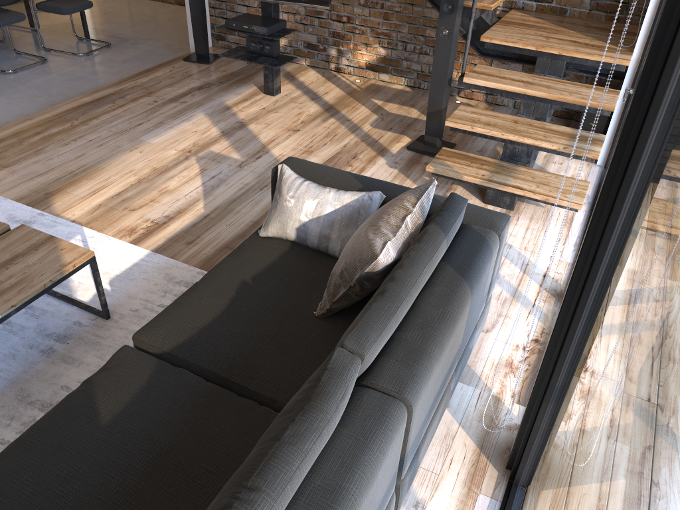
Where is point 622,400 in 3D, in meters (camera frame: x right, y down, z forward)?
(0.25, 0.12, 0.51)

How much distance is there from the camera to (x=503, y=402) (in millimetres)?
2247

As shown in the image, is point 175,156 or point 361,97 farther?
point 361,97

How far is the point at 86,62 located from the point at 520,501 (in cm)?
581

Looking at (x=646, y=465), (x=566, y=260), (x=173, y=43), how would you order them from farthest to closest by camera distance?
(x=173, y=43)
(x=566, y=260)
(x=646, y=465)

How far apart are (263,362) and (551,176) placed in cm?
224

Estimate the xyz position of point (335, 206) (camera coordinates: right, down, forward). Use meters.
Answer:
(-0.02, -0.22, 2.26)

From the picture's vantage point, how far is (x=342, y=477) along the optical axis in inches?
51.1

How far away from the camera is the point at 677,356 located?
1.21 feet

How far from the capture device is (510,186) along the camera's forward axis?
3257 millimetres

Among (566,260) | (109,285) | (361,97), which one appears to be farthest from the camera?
(361,97)

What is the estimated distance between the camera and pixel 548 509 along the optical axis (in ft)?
2.66

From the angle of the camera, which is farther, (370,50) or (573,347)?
(370,50)

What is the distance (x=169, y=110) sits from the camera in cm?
440

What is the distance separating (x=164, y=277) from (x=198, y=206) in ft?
2.20

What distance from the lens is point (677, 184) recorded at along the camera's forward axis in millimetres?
612

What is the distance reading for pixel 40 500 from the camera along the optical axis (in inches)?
56.8

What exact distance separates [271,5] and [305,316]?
3.10 meters

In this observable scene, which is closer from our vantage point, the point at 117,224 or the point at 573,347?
the point at 573,347

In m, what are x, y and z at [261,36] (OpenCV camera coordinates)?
(-0.55, -1.60, 4.16)

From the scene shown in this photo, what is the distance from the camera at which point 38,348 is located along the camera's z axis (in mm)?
2369

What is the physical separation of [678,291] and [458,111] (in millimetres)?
3379

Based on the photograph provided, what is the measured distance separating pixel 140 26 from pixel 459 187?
5063 millimetres
